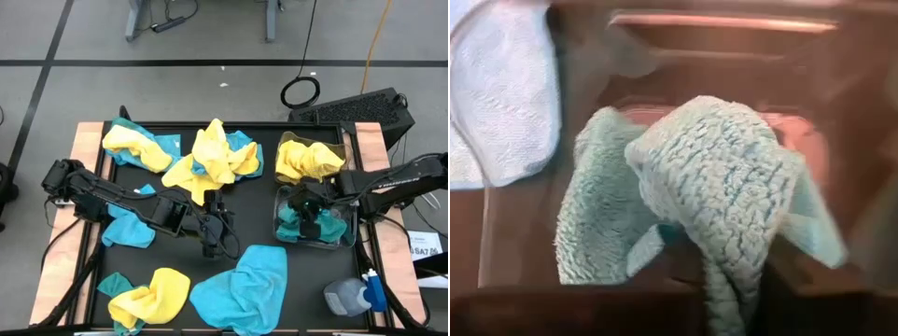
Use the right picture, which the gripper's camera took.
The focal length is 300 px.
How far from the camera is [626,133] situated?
5.76 inches

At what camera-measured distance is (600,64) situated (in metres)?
0.203

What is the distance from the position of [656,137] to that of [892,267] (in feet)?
0.600

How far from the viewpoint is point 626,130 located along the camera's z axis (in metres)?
0.147

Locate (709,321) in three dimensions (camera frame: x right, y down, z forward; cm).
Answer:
(0.9, 3.7, 7.2)

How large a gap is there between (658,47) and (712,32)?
0.119ft

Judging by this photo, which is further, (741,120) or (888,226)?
(888,226)

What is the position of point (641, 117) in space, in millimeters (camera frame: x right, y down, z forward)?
(-21, -33, 199)

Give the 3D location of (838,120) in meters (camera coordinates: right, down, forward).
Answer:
(0.105, -0.031, 0.187)

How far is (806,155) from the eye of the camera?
7.41 inches

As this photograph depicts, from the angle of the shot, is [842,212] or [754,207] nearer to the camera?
[754,207]

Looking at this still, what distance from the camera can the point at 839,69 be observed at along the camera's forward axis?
187 millimetres

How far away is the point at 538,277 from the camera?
20.7 centimetres

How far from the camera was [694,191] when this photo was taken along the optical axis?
84 mm

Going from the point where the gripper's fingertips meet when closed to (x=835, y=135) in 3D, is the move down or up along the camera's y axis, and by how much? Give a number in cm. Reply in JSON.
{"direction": "up", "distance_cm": 4.0}

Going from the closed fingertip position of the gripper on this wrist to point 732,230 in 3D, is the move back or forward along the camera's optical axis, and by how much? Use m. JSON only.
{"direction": "back", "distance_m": 0.031}

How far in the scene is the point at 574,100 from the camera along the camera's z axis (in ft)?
0.670

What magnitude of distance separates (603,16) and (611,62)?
0.031m

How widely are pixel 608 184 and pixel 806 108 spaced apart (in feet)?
0.437

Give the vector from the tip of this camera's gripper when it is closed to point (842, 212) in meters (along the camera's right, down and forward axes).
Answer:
(0.090, 0.009, 0.078)

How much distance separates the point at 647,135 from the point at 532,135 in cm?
12.6

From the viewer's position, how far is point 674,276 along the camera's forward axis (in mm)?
60

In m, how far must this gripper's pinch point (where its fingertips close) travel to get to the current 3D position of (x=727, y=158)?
0.031

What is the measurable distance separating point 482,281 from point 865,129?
27.3 cm
